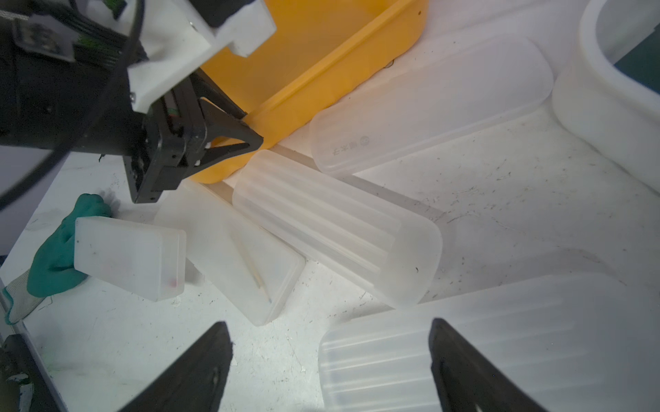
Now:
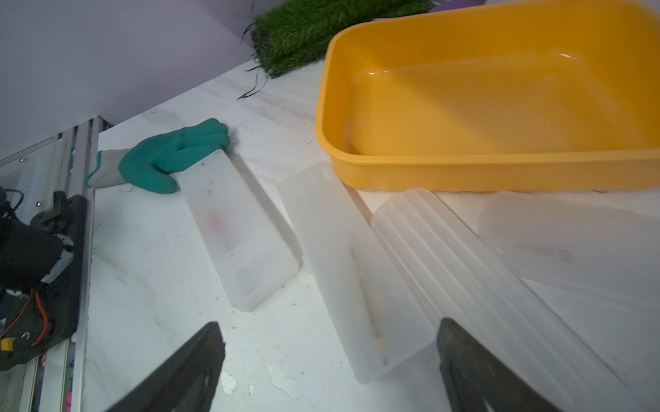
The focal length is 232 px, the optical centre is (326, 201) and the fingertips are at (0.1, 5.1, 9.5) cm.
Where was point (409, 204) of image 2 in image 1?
[258, 169]
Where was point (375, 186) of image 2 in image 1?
[229, 171]
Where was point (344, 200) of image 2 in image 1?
[208, 197]
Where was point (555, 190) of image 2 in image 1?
[356, 85]
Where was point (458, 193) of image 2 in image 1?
[291, 135]
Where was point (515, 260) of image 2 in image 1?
[346, 162]
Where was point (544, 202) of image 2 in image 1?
[352, 101]
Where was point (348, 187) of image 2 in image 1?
[209, 185]
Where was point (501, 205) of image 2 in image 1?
[323, 123]
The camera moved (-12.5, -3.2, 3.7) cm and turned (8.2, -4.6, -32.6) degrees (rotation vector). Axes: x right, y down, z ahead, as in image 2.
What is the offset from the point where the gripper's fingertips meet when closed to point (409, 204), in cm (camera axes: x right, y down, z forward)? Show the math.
Same point in image 1: (258, 169)
Lens distortion: small
Corrected for the turn = (258, 169) rotated by (-8.2, 4.6, 32.6) degrees = (296, 176)
Parallax in x = 296 - 409 = -113 px
Pixels from centre = 296 - 326 = -30 px
Depth = (focal length * move right - pixels from centre * move ahead) / parallax = (232 * (-12.5) - (-30) * 3.7) / (-113) = (-2900 - (-111)) / (-113) = -2789 / (-113) = 24.7 cm
Right of the camera ≈ 9.0 cm
Down from the camera ≈ 0.3 cm
Offset = (right, down, depth) - fingertips = (9.0, 0.3, 24.7) - (0.1, 5.1, 9.5) = (8.9, -4.8, 15.2) cm
Is that point where the fingertips would close? no
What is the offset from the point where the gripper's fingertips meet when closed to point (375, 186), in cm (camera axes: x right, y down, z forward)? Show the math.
Same point in image 1: (229, 171)
Lens distortion: small
Corrected for the turn = (229, 171) rotated by (-8.2, 4.6, 32.6) degrees = (272, 163)
Parallax in x = 272 - 375 = -103 px
Pixels from centre = 272 - 326 = -54 px
Depth = (focal length * move right - pixels from centre * move ahead) / parallax = (232 * (-12.5) - (-54) * 3.7) / (-103) = (-2900 - (-199.8)) / (-103) = -2700.2 / (-103) = 26.2 cm
Right of the camera = (x - centre x) * depth / focal length = (375 - 326) * 26.2 / 232 = 5.5 cm
Down from the camera = (y - centre y) * depth / focal length = (186 - 201) * 26.2 / 232 = -1.7 cm
Offset = (right, down, depth) - fingertips = (5.5, -1.7, 26.2) - (0.1, 5.1, 9.5) = (5.4, -6.8, 16.7) cm
Is that point where the fingertips would close? no
